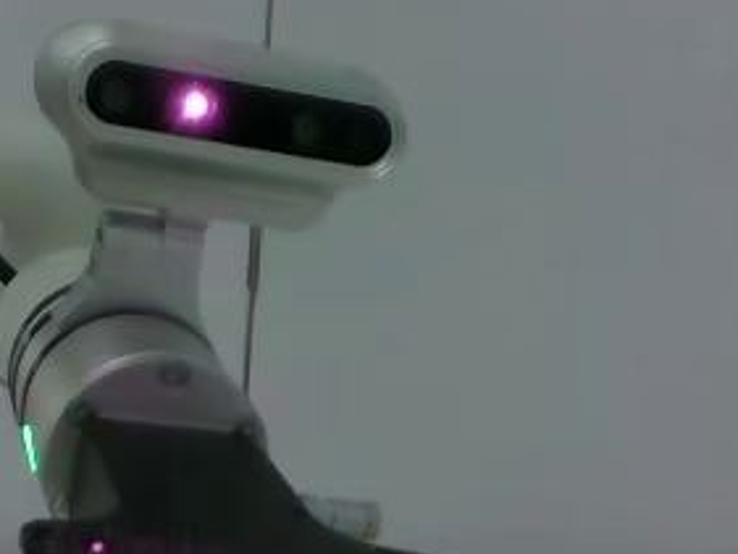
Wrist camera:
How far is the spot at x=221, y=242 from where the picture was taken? About 0.791m from the camera.
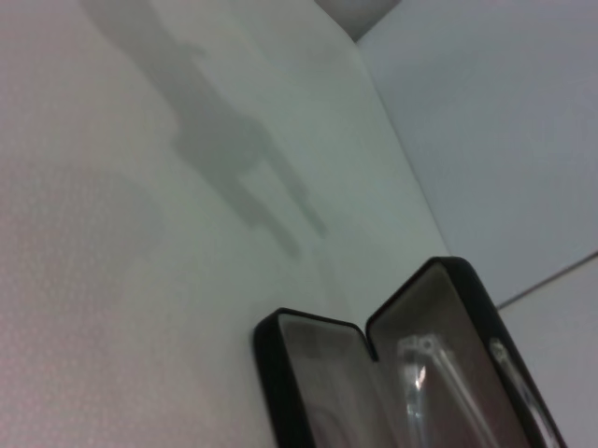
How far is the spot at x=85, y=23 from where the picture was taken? About 0.277m from the camera.
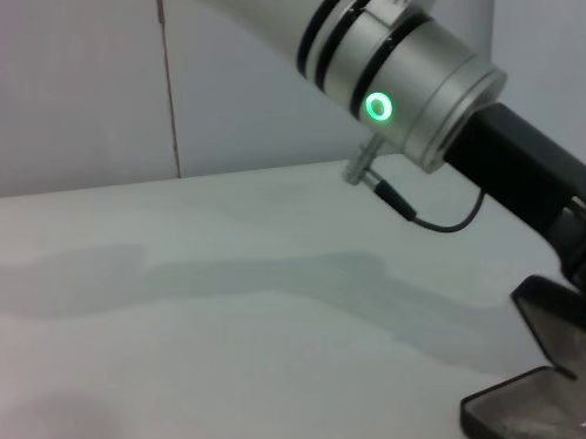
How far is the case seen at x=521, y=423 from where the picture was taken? About 0.357m from the camera.
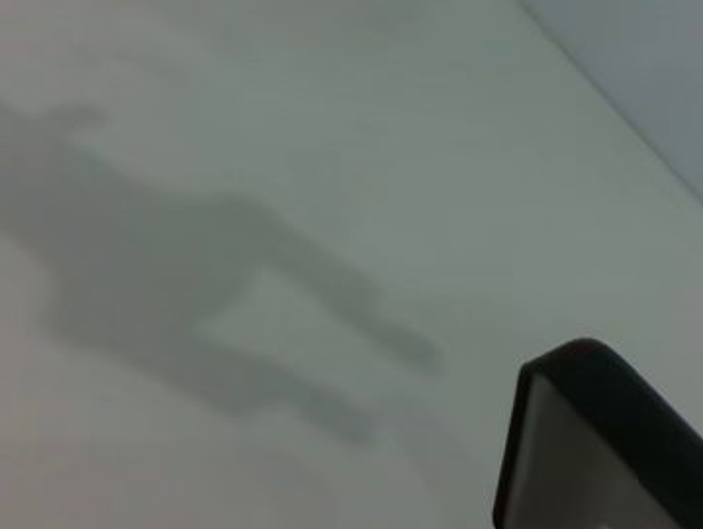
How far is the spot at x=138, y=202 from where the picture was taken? About 0.361m from the camera.
